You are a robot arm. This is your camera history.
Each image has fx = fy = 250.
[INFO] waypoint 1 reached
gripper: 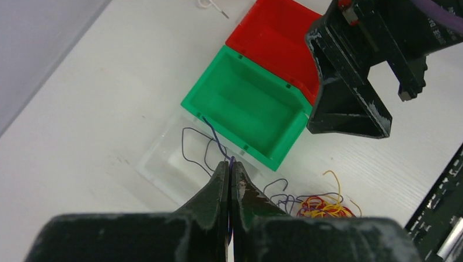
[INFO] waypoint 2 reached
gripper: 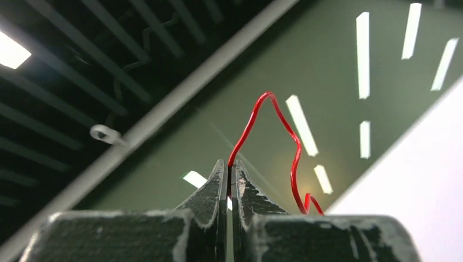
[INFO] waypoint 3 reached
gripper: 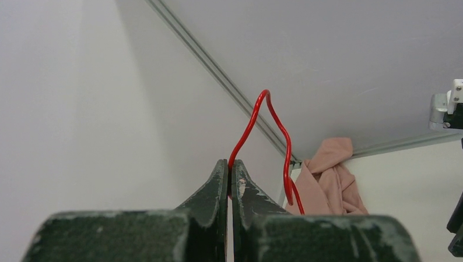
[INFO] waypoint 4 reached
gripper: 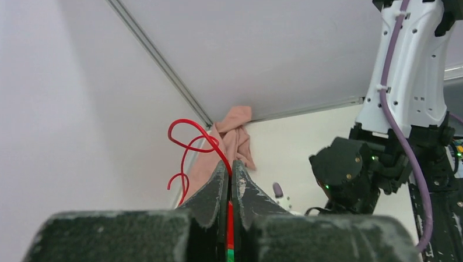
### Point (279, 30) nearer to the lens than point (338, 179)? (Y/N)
N

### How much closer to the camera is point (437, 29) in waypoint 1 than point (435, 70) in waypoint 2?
82.3 cm

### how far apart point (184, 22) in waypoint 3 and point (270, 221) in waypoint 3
80.2 cm

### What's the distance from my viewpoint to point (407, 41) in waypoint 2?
107.6 cm

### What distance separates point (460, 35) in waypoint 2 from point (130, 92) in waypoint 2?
148.2 cm

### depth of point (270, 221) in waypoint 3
3.3 cm

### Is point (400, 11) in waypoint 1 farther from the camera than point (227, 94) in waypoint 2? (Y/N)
N

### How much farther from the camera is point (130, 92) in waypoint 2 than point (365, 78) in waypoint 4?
48.9 cm

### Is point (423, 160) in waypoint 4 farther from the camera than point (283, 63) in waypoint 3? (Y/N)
N

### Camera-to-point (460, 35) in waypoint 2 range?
99.8 cm

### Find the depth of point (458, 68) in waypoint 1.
42.2 cm

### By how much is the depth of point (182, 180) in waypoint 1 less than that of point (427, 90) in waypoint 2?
50.0 cm

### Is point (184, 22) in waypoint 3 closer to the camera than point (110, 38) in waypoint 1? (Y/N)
N

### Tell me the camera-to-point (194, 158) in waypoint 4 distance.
103.4 cm

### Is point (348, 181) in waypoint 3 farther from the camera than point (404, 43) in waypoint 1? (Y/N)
Y

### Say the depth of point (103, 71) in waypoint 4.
77.8 cm

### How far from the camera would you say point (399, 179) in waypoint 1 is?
40.6 cm

